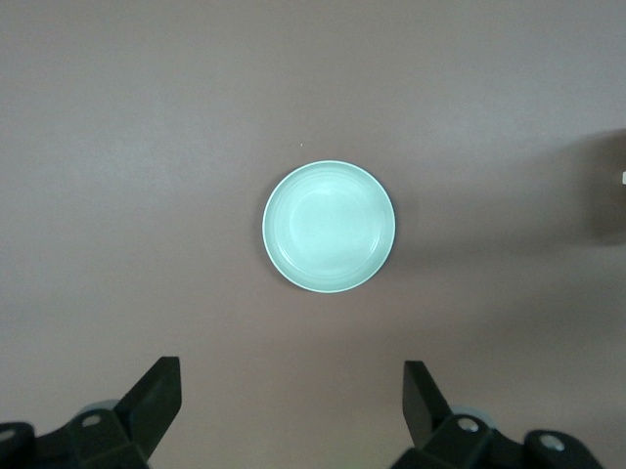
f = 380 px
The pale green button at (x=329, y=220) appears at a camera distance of 53.6 centimetres.
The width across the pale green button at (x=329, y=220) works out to 18.0 centimetres.
